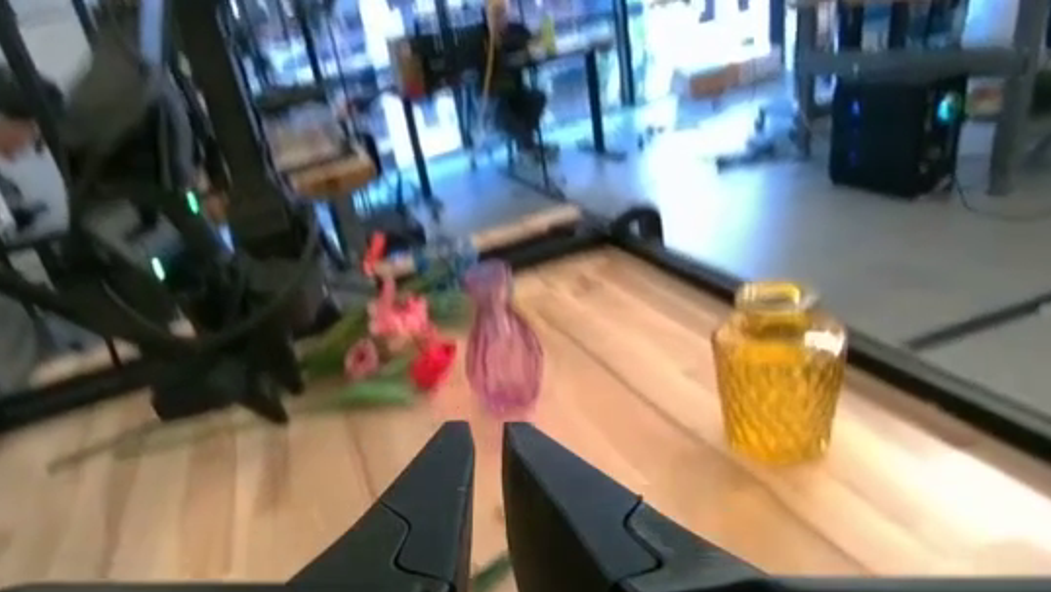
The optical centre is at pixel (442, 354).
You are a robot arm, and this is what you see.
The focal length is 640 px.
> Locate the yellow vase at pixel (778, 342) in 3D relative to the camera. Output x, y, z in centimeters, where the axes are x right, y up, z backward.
[19.1, 0.1, -35.5]
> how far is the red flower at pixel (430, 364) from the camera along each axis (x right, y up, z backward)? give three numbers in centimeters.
[-0.7, -1.7, -54.9]
